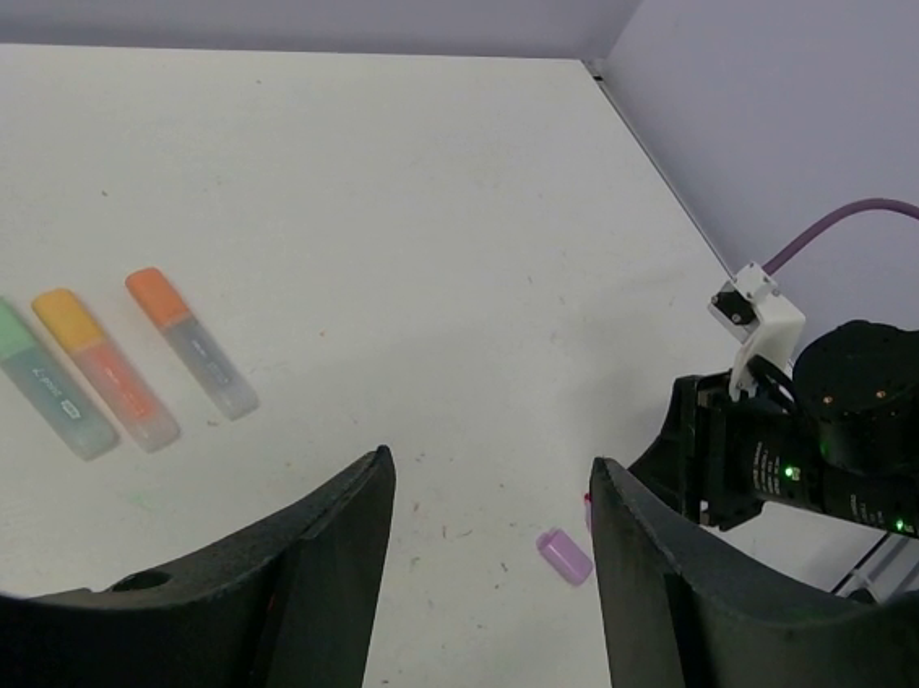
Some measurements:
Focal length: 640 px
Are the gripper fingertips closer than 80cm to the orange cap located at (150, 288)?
yes

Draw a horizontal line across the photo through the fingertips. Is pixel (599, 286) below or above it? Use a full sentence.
Pixel (599, 286) appears above the fingertips in the photo.

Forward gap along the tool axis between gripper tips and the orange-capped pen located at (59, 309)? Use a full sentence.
The axial distance from the jaws to the orange-capped pen located at (59, 309) is 0.204m.

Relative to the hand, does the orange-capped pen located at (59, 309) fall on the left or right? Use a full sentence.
For alignment with the orange-capped pen located at (59, 309), the direction of travel is left.

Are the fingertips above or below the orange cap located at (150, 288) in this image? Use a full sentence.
In the image, the fingertips are below the orange cap located at (150, 288).

